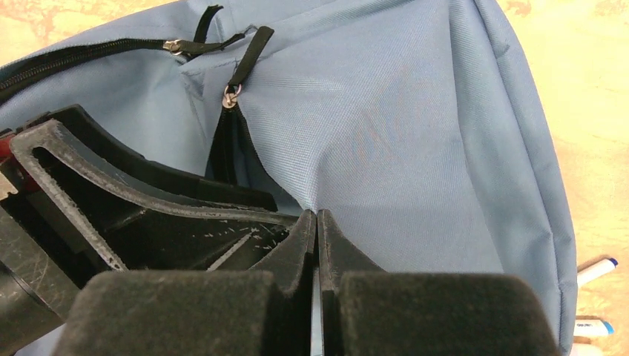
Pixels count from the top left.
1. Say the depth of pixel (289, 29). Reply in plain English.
In camera coordinates, pixel (289, 29) has a depth of 21.7 cm.
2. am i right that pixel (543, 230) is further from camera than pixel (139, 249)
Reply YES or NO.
YES.
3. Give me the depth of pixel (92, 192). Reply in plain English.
The z-distance from the camera to pixel (92, 192) is 11.0 cm.
